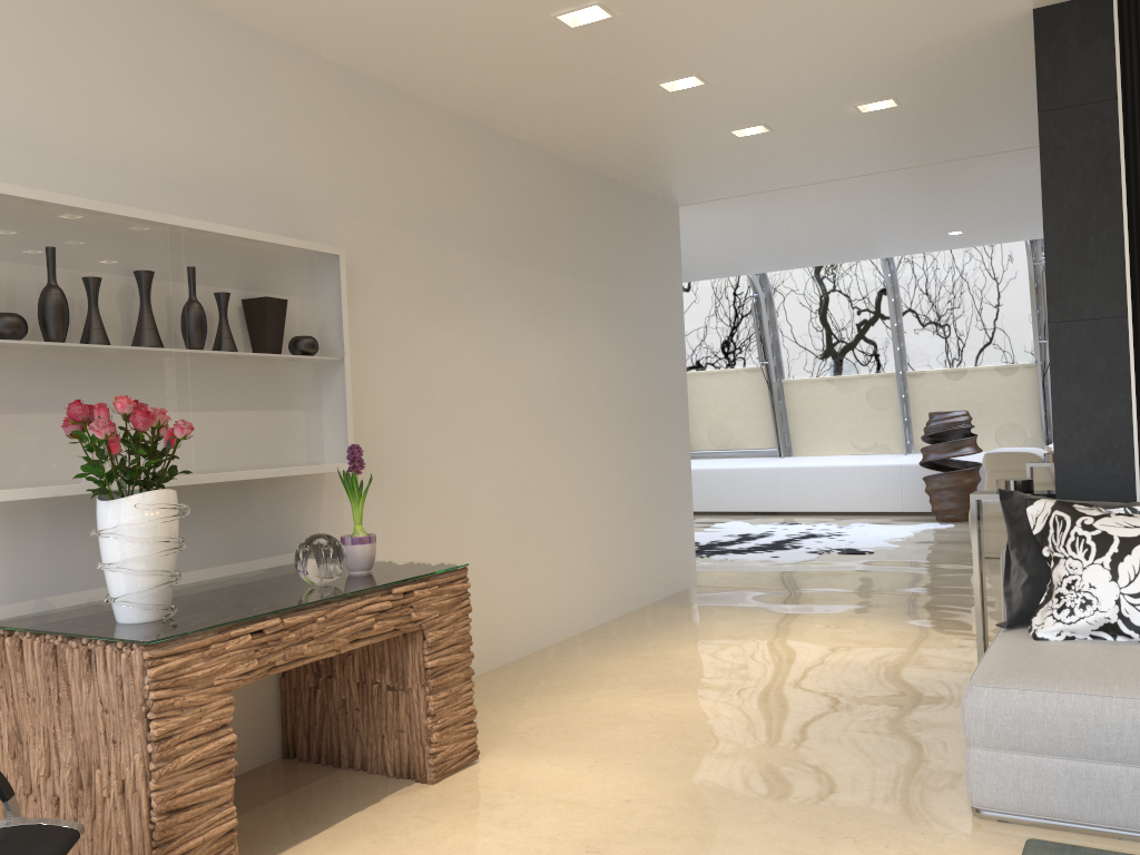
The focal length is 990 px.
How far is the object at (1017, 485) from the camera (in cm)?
437.8
